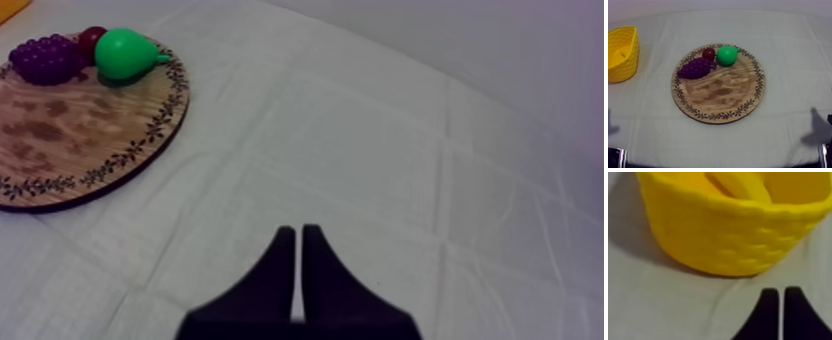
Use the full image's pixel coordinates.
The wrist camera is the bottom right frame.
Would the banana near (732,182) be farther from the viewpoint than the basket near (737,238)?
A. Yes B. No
A
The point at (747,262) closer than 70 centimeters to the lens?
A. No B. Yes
B
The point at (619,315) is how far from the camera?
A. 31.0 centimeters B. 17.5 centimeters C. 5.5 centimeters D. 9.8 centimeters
A
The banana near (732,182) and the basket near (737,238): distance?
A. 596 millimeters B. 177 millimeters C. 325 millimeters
B
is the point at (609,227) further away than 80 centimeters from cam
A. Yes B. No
B
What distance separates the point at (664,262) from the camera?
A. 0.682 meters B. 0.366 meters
B
